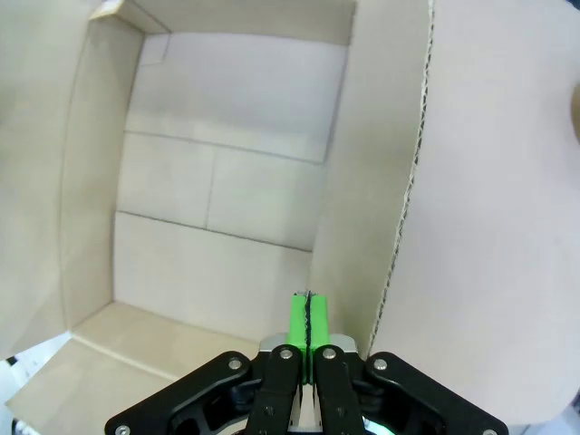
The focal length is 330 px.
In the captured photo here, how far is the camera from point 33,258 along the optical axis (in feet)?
0.794

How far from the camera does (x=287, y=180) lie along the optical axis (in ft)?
1.086

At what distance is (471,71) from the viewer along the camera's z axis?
0.928 ft

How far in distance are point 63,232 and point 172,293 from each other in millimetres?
149

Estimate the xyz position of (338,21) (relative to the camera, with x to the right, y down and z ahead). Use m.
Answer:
(0.041, -0.177, 0.245)

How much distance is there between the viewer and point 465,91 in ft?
0.947

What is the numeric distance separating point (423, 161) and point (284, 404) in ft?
0.947

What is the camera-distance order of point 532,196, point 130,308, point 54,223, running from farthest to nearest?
1. point 130,308
2. point 532,196
3. point 54,223

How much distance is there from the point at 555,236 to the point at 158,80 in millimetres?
501

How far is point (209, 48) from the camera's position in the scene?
12.44 inches

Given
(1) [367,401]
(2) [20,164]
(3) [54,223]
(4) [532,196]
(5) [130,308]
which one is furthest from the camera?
(5) [130,308]

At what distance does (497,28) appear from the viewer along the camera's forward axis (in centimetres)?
26.6

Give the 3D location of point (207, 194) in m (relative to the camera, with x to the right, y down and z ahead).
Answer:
(-0.090, -0.033, 0.345)

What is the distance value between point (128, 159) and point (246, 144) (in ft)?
0.488

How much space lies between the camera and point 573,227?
29.2 centimetres

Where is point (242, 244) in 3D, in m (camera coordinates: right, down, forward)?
(-0.052, 0.020, 0.348)

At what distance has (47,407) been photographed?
20.0 cm

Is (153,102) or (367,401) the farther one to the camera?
(153,102)

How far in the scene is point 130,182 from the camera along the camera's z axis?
355 mm

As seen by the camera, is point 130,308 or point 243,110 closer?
point 243,110

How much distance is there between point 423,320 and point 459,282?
0.058 m

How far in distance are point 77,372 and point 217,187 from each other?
9.68 inches
